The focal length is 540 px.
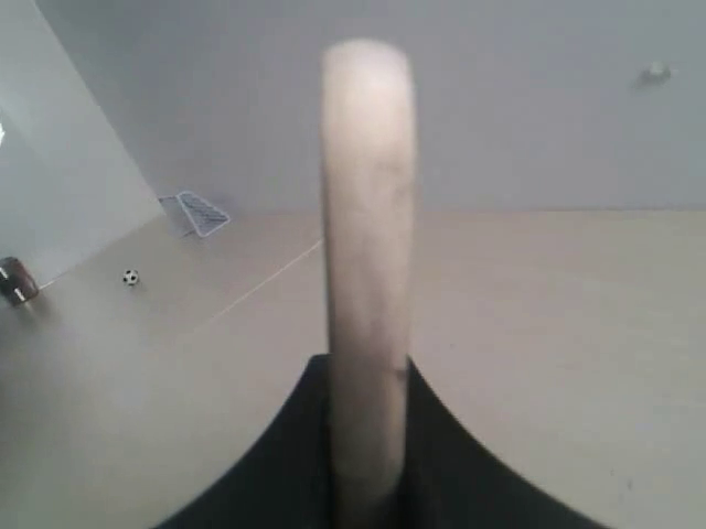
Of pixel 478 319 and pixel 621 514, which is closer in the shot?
pixel 621 514

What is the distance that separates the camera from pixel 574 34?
47.2 centimetres

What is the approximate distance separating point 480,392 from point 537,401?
45 millimetres

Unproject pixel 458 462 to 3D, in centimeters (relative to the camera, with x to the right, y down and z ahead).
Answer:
(1.5, 3.1, 7.7)

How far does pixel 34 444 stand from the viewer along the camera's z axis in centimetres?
68.8

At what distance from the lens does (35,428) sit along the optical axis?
73.5cm

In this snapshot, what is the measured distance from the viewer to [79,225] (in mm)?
1910

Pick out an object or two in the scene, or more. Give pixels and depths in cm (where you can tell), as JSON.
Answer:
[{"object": "mini soccer ball", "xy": [130, 278], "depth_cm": 125.4}, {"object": "little toy goal net", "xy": [198, 213]}]

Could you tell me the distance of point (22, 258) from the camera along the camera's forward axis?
72.74 inches

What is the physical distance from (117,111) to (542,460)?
184.8 cm

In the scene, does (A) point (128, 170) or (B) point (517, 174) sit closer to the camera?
(B) point (517, 174)

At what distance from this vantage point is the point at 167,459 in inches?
20.22

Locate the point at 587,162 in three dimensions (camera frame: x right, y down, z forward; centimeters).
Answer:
(23.0, -7.9, 53.4)

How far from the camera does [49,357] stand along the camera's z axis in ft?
3.345

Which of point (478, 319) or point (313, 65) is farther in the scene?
point (313, 65)

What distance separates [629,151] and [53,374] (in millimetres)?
907

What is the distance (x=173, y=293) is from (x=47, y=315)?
0.570 meters

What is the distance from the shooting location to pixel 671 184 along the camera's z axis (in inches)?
18.92
